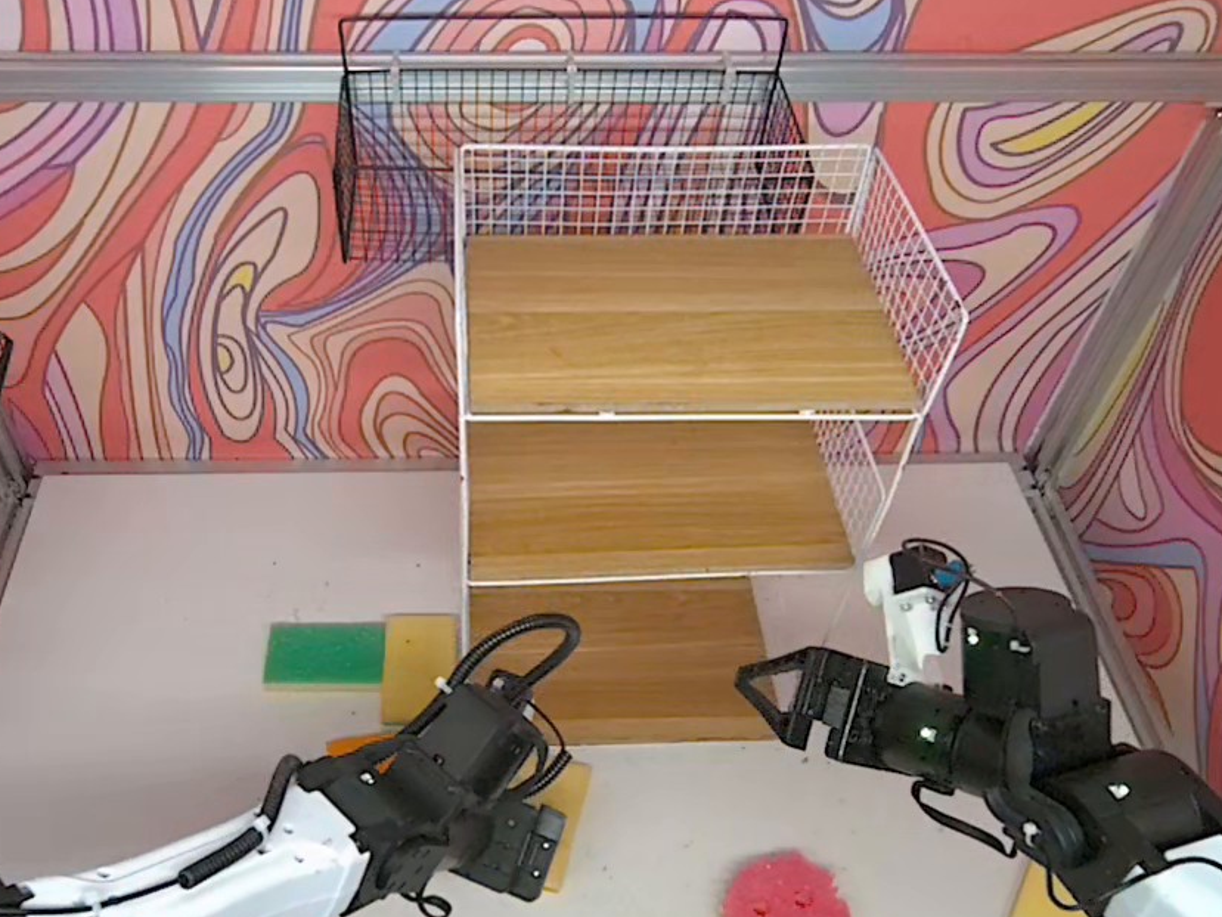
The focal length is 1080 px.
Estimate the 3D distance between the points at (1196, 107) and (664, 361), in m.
0.616
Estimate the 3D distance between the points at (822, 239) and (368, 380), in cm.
53.4
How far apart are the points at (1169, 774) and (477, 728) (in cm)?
37.6
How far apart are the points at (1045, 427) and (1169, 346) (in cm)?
18.8
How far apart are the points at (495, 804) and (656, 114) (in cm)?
65.5
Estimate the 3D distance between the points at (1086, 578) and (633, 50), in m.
0.765
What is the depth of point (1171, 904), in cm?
50.4
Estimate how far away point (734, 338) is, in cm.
73.8
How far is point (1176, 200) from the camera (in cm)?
103.0
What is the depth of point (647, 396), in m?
0.705
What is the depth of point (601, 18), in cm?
92.3
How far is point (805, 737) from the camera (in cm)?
69.8
